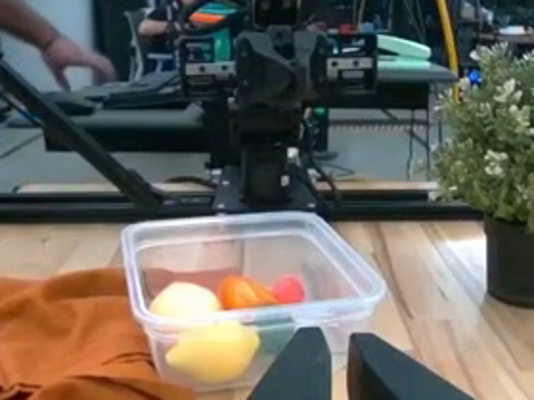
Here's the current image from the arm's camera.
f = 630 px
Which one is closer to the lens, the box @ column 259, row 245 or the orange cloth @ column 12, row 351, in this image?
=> The orange cloth is the nearer one.
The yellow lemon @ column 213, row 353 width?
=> 56 millimetres or so.
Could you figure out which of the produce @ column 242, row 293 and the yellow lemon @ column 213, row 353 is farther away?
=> The more distant is the produce.
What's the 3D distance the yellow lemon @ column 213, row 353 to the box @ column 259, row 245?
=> About 165 millimetres, straight-line.
